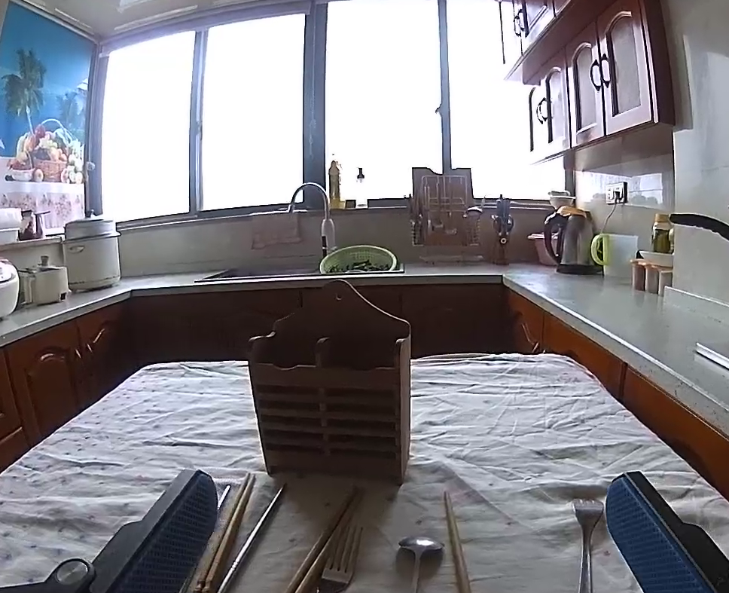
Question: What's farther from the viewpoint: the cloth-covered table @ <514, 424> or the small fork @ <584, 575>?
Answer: The cloth-covered table is the more distant one.

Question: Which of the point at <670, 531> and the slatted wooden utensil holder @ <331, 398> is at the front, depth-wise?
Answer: It looks like the point at <670, 531> is nearer.

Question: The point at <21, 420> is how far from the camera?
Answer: Its depth is about 1015 mm.

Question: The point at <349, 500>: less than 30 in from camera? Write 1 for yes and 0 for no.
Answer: 1

